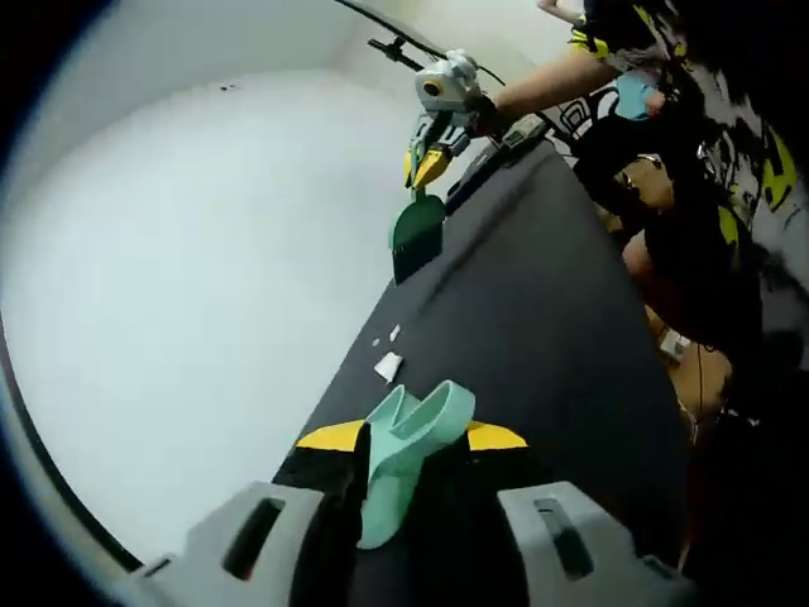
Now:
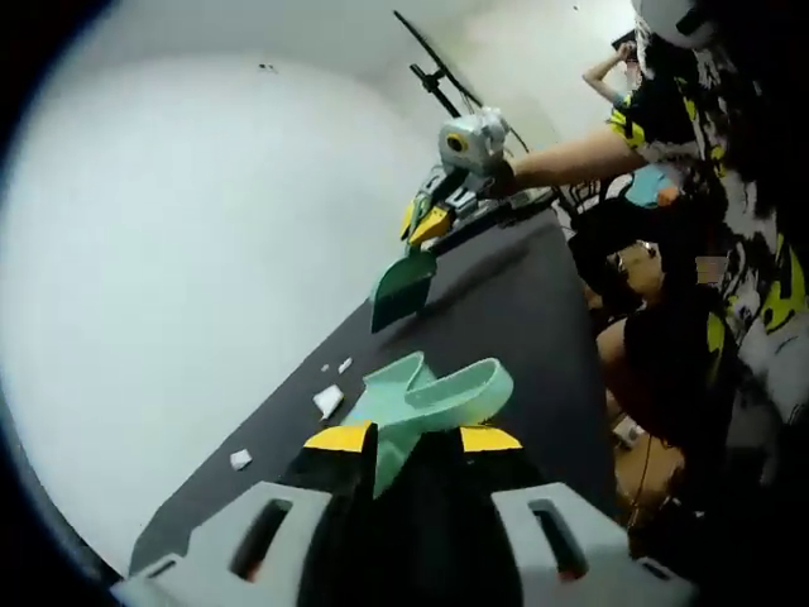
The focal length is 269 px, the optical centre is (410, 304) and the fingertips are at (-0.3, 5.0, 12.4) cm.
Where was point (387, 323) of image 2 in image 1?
[410, 273]
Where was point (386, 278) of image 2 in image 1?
[399, 226]
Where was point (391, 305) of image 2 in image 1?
[409, 253]
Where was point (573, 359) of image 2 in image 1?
[603, 285]
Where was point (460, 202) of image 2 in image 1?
[452, 140]
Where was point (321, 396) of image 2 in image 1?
[381, 364]
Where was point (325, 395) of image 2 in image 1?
[384, 362]
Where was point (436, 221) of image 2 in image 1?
[434, 161]
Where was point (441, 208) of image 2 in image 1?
[435, 149]
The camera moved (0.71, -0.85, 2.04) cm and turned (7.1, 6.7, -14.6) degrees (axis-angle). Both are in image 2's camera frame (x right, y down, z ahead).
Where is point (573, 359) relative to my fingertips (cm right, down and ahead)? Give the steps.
In image 1: (603, 285)
Lens distortion: too large to triangulate
Depth by eye ~ 13.4 cm
Right of the camera ~ 9.6 cm
Down from the camera ~ 3.2 cm
Offset = (right, down, depth) - fingertips = (9.6, 3.2, 13.4) - (-0.3, 5.0, 12.4) = (9.9, -1.8, 1.0) cm
If I closed now, would that point be between the fingertips? no
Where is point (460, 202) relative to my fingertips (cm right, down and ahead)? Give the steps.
In image 1: (452, 140)
Lens distortion: too large to triangulate
Depth by eye ~ 30.3 cm
Right of the camera ~ 6.1 cm
Down from the camera ~ -12.3 cm
Offset = (right, down, depth) - fingertips = (6.1, -12.3, 30.3) - (-0.3, 5.0, 12.4) = (6.4, -17.3, 17.9) cm
If I closed now, would that point be between the fingertips? no
